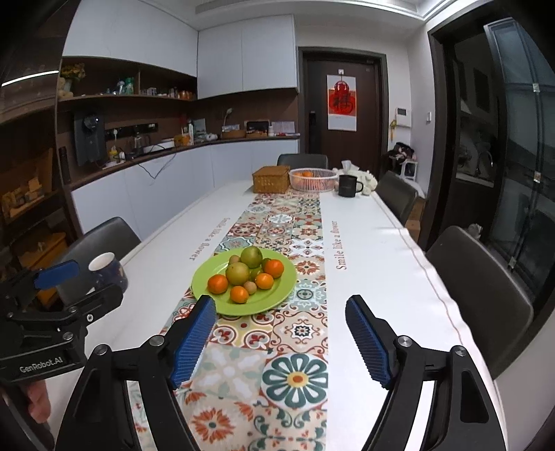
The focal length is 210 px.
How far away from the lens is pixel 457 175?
1.454 m

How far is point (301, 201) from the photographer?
89.9 cm

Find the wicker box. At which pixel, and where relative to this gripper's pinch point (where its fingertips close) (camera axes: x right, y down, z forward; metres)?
(271, 178), offset (-0.043, -0.321, 0.857)

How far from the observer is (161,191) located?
131.2 cm

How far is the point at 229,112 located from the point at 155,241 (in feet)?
6.448

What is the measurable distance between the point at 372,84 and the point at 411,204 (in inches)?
80.83

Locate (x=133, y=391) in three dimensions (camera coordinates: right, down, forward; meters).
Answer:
(-0.225, 0.231, 0.203)

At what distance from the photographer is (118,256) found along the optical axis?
1.782ft

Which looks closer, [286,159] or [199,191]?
[286,159]

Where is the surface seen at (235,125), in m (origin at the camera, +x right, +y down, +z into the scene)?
(-0.502, -1.258, 2.096)

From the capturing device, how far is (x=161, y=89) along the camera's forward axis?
1465 millimetres

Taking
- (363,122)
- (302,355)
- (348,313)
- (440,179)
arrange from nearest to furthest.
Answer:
(348,313) < (302,355) < (440,179) < (363,122)

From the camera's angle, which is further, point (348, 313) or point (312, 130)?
point (312, 130)

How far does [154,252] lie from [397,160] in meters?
2.127

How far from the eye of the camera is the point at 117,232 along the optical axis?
1.857ft

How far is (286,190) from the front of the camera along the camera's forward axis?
3.443 ft

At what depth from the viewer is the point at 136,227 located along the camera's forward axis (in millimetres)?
1115

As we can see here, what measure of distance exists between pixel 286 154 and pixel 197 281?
1.285 m
